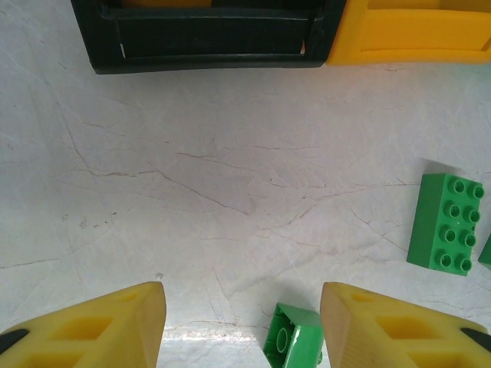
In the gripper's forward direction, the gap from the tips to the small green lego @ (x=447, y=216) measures 9.5cm.
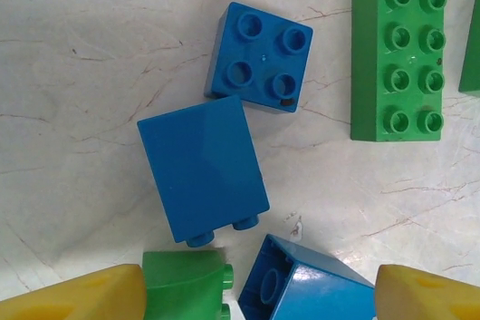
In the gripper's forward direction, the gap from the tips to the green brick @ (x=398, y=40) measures 7.6cm.
